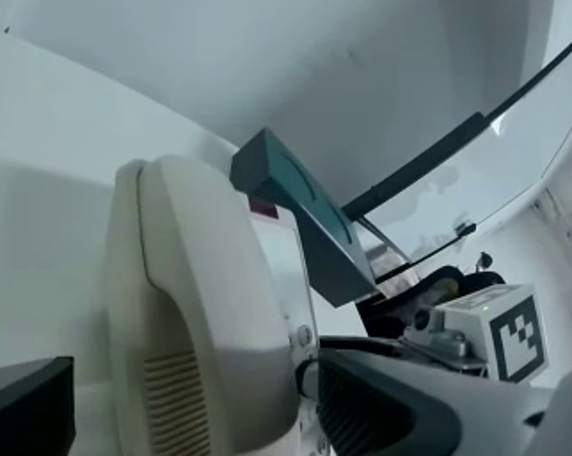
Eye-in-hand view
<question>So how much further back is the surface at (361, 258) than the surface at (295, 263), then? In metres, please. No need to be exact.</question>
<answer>Around 0.20 m deeper.</answer>
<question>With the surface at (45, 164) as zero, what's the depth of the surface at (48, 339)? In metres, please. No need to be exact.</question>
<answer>Estimated -0.04 m.</answer>
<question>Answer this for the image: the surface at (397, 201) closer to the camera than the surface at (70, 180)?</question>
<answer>No.</answer>
